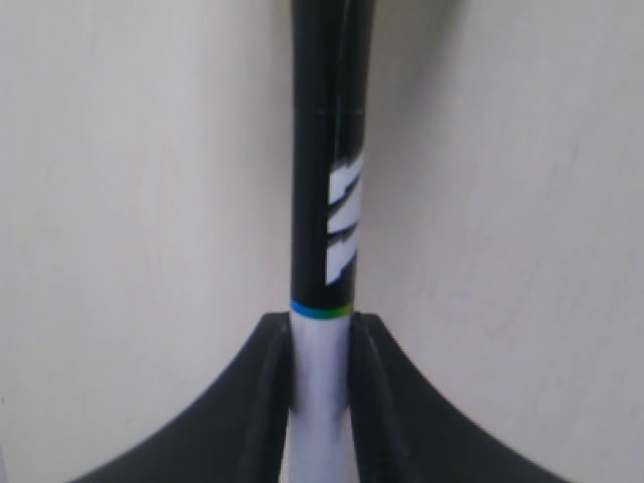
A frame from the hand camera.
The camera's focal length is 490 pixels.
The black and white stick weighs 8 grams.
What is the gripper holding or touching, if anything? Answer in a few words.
A black and white marker-like stick
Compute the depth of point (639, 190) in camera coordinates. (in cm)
11.6
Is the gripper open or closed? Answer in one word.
Closed
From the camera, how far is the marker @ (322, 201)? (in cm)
8.7
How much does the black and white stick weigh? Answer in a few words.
8 grams
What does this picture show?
A close-up of two dark gripper fingers around a black and white marker-like stick, against a plain, pale, blurry background.
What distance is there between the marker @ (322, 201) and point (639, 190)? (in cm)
7.9
